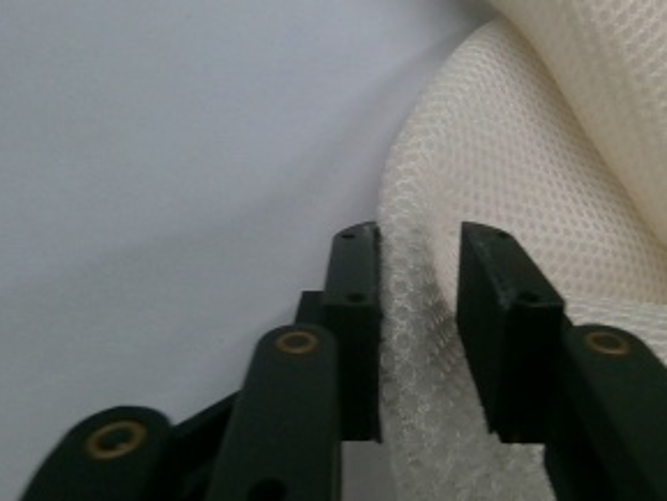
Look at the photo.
Between the spot at (130, 109) and the spot at (425, 81), the more distant from the lens is the spot at (425, 81).
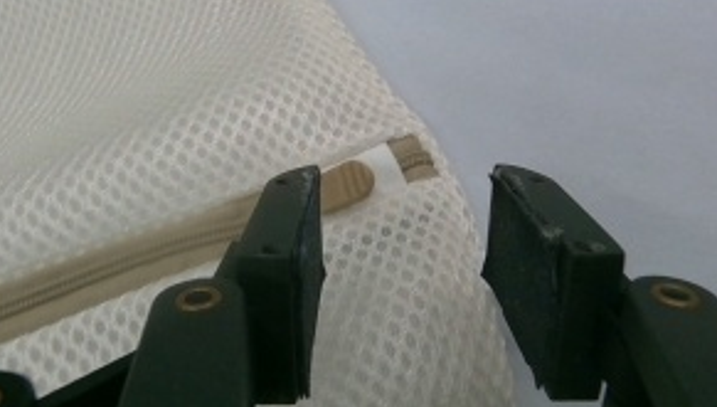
Between the spot at (126, 87) and the spot at (691, 119), the more distant from the lens is the spot at (126, 87).
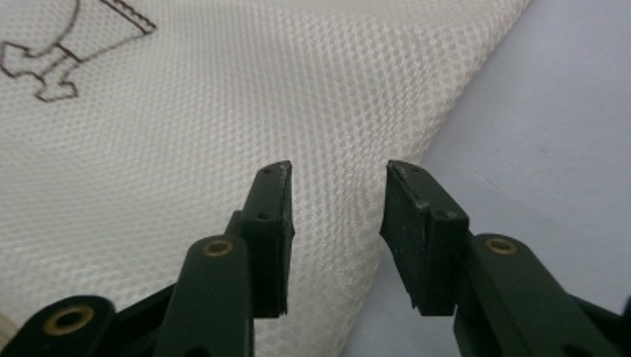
Between the spot at (581, 85) and the spot at (285, 233), the more distant from the lens is the spot at (581, 85).
